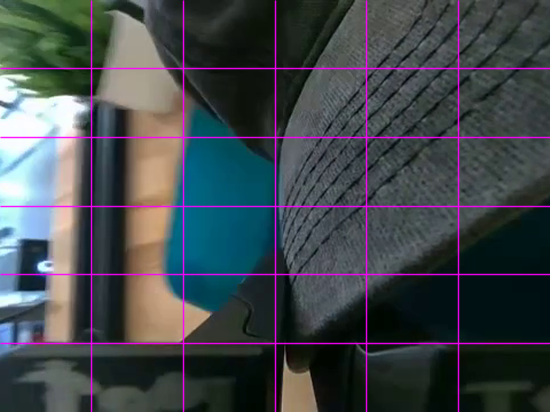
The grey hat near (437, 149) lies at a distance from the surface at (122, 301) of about 14.9 in.
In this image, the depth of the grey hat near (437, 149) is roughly 2.6 in.
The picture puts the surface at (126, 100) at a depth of 12.8 in.
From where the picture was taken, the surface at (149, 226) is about 14.3 in away.
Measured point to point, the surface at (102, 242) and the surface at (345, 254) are 14.7 in apart.
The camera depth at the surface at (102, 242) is 15.4 in.
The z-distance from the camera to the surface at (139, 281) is 14.3 in.
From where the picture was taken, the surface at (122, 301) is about 14.8 in away.
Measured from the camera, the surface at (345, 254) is 2.9 in away.
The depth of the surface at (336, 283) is 2.8 in.
